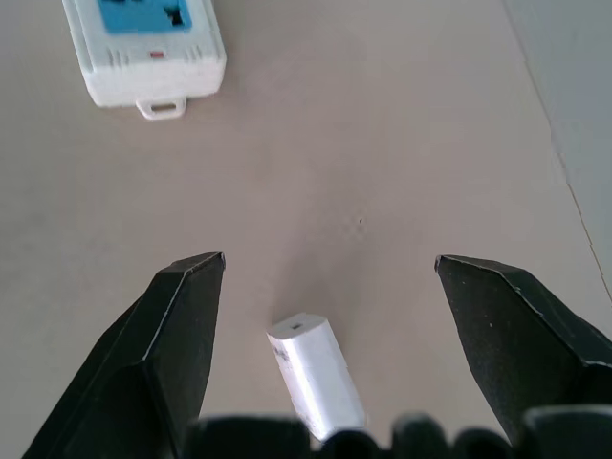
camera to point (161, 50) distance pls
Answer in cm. 15.4
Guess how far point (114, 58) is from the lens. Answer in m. 0.146
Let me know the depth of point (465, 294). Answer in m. 0.089
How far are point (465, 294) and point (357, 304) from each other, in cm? 13.0
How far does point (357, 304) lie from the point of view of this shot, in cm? 21.6
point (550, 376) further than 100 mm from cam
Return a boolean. False
